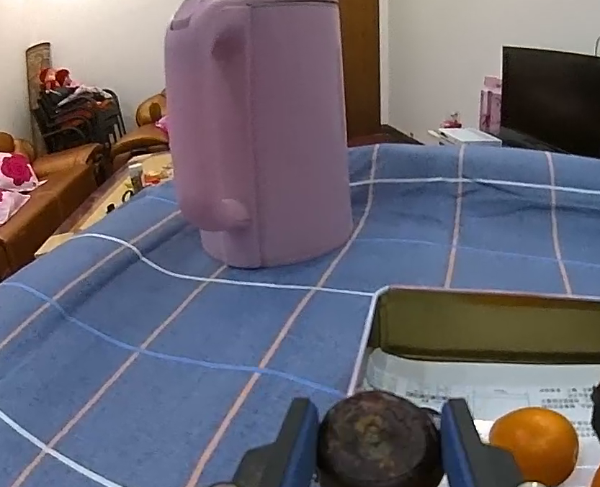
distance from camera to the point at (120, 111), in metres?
about 3.823 metres
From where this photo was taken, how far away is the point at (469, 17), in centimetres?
about 243.0 centimetres
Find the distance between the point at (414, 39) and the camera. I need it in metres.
about 3.379 metres
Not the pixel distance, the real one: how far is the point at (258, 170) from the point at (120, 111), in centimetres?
about 407.7 centimetres
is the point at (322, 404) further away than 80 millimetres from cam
yes
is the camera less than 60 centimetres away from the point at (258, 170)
yes
